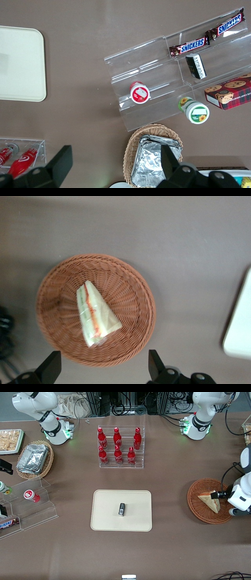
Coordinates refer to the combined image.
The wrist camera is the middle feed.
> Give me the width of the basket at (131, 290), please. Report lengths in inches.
~11.2 in
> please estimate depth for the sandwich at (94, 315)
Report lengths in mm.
~321 mm
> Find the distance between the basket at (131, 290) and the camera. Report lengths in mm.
~394 mm
